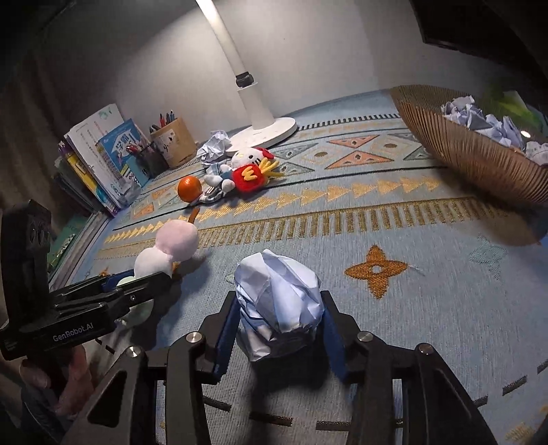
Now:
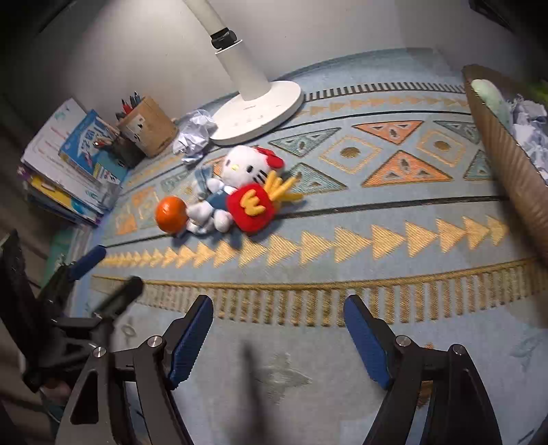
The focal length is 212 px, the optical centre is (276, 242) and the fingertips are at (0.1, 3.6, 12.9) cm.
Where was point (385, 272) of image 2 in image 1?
[335, 207]
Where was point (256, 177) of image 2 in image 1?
[253, 161]
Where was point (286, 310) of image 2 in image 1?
[262, 233]
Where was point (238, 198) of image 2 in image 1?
[240, 171]
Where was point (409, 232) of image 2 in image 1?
[355, 187]
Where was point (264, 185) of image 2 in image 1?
[258, 165]
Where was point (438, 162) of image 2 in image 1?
[384, 153]
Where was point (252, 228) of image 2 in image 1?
[246, 189]
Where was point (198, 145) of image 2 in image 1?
[215, 154]
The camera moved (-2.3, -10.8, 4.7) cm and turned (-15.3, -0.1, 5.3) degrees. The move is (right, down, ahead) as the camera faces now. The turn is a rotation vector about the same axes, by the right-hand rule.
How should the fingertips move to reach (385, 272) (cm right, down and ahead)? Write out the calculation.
Same point in image 1: (335, 207)
Lens distortion: significant, but it mostly cancels in the depth
With the camera's turn undone = (335, 207) rotated by (15.3, 0.1, -5.3) degrees = (334, 139)
Disparity in y = 139 - 272 = -133 px
Pixels from centre = 139 - 242 = -103 px
Depth = (focal length · move down - pixels from centre · move ahead) / disparity = (212 · (-10.8) - (-103) · 4.7) / (-133) = (-2289.6 - (-484.1)) / (-133) = -1805.5 / (-133) = 13.6 cm
Right of the camera ≈ 7.8 cm
Down from the camera ≈ 2.1 cm
From the fingertips = (right, down, depth) - fingertips = (7.8, 2.1, 13.6) - (0.1, 3.6, 12.9) = (7.7, -1.5, 0.7) cm
Between the fingers? no
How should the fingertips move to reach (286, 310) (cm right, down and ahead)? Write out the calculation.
Same point in image 1: (262, 233)
Lens distortion: small
With the camera's turn undone = (262, 233) rotated by (15.3, 0.1, -5.3) degrees = (258, 176)
Disparity in y = 176 - 310 = -134 px
Pixels from centre = 176 - 242 = -66 px
Depth = (focal length · move down - pixels from centre · move ahead) / disparity = (212 · (-10.8) - (-66) · 4.7) / (-134) = (-2289.6 - (-310.2)) / (-134) = -1979.4 / (-134) = 14.8 cm
Right of the camera ≈ 0.8 cm
Down from the camera ≈ 4.9 cm
From the fingertips = (right, down, depth) - fingertips = (0.8, 4.9, 14.8) - (0.1, 3.6, 12.9) = (0.7, 1.3, 1.9) cm
Between the fingers? maybe
